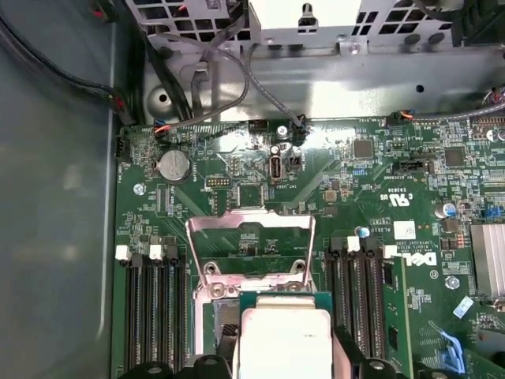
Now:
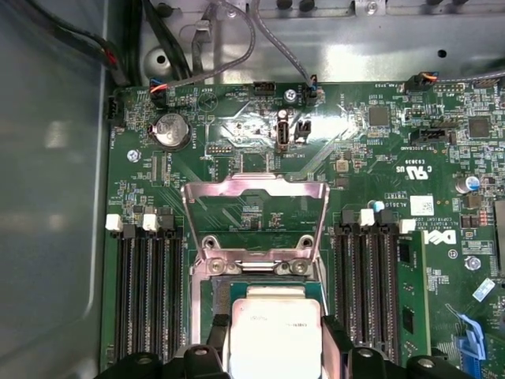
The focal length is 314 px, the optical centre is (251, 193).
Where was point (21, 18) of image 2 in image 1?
[43, 80]
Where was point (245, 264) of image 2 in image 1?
[244, 287]
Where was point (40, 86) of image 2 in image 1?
[58, 136]
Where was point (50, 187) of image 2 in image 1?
[67, 224]
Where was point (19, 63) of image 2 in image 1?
[41, 119]
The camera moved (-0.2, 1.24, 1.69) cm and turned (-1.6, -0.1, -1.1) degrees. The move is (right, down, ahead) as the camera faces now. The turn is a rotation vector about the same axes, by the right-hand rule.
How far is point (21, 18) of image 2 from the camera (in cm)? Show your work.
Match in image 1: (43, 80)
Lens distortion: small
With the camera's turn undone = (43, 80) rotated by (1.6, 0.1, 1.1) degrees = (44, 66)
Disparity in y = 66 - 18 = 48 px
Pixels from centre = 66 - 193 = -127 px
Depth = (focal length * move down - pixels from centre * move ahead) / disparity = (314 * 1.24 - (-127) * 1.69) / 48 = (389.36 - (-214.63)) / 48 = 603.99 / 48 = 12.6 cm
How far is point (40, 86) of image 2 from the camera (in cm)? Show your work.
Match in image 1: (58, 136)
Lens distortion: small
With the camera's turn undone = (58, 136) rotated by (1.6, 0.1, 1.1) degrees = (59, 123)
Disparity in y = 123 - 86 = 37 px
Pixels from centre = 123 - 193 = -70 px
Depth = (focal length * move down - pixels from centre * move ahead) / disparity = (314 * 1.24 - (-70) * 1.69) / 37 = (389.36 - (-118.3)) / 37 = 507.66 / 37 = 13.7 cm
